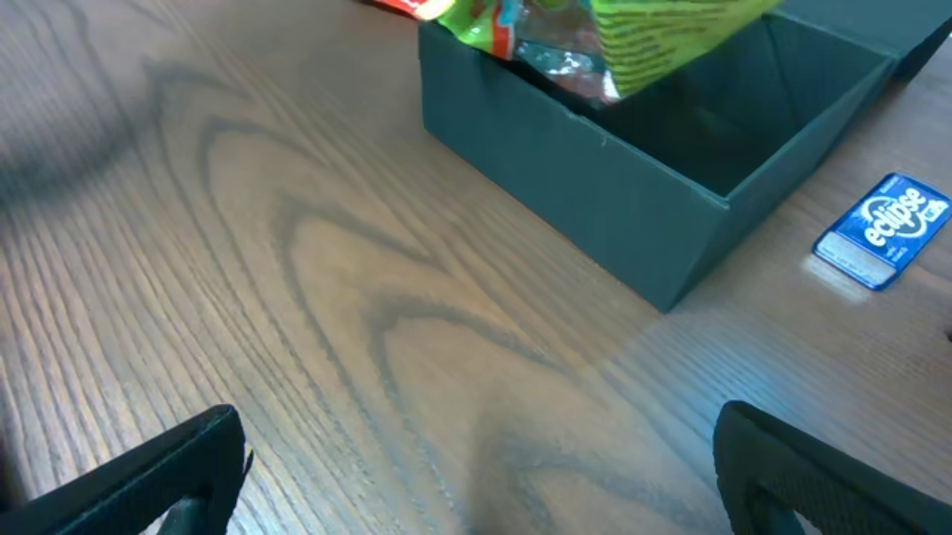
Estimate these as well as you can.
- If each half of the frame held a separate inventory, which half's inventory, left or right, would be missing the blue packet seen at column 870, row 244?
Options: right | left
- left
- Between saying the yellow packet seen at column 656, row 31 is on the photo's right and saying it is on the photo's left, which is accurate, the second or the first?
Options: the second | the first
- the first
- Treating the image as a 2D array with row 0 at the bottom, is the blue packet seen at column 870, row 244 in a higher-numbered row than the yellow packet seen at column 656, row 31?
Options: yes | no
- no
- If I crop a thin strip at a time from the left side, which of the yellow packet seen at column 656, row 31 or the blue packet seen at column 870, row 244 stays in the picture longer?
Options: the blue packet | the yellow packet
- the blue packet
